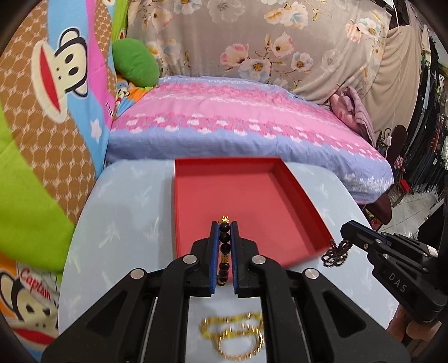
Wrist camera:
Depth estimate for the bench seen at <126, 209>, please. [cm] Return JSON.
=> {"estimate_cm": 28.7}
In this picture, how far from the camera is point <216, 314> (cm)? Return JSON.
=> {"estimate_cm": 18.1}
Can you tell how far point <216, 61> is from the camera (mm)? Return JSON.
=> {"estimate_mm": 923}
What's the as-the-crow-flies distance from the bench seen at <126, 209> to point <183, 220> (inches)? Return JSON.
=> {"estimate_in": 4.6}
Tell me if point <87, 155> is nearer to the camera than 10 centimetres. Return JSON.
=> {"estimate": false}
